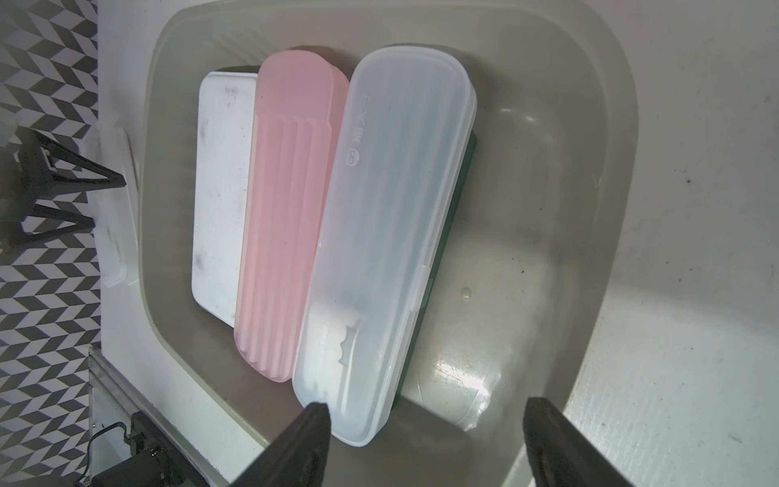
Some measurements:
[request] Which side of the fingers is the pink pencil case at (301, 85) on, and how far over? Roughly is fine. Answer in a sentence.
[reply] Lining my fingers up with the pink pencil case takes a sideways move of 68 mm left.
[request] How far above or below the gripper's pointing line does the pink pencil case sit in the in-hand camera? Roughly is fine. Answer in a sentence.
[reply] In the end effector frame, the vertical misalignment between the approach axis and the pink pencil case is 98 mm up.
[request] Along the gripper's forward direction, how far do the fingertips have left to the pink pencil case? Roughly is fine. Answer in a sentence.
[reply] The gripper's remaining advance to be level with the pink pencil case is 139 mm.
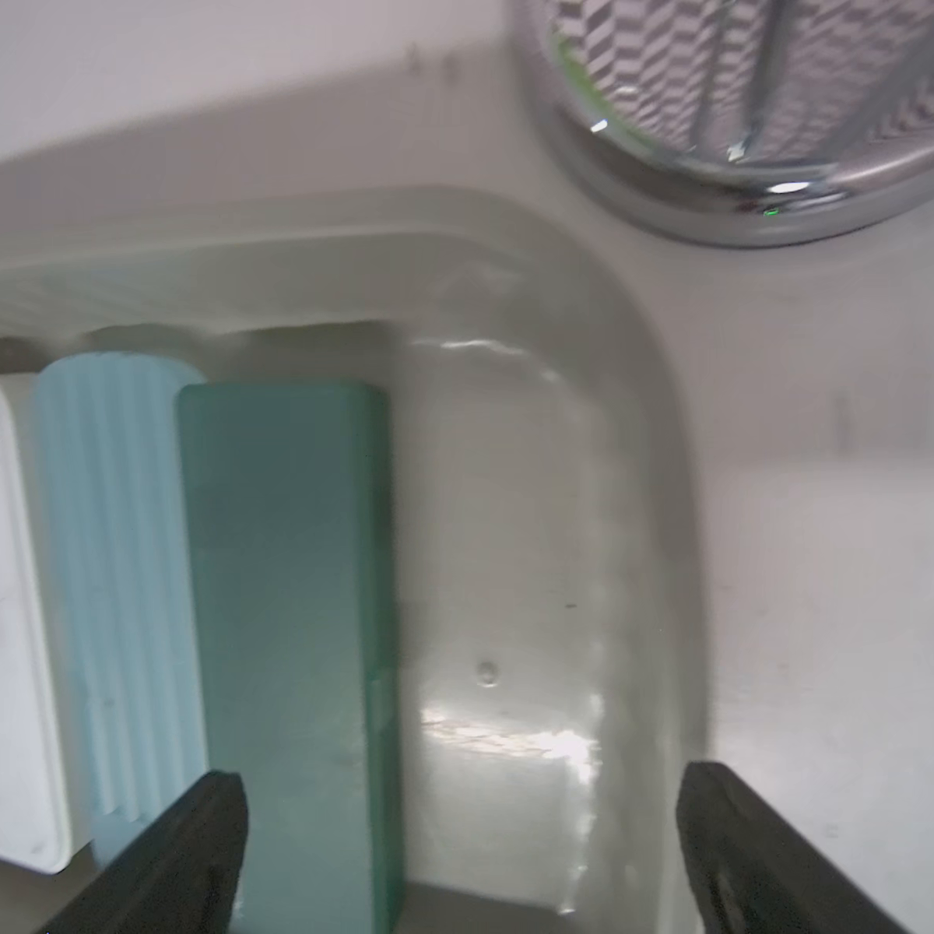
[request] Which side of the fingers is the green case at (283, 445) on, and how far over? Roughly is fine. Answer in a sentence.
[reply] Lining my fingers up with the green case takes a sideways move of 43 mm left.
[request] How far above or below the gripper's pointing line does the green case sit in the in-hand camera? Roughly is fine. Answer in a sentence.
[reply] In the end effector frame, the vertical misalignment between the approach axis and the green case is 24 mm up.
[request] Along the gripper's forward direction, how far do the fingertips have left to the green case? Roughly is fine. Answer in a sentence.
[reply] The gripper's remaining advance to be level with the green case is 88 mm.
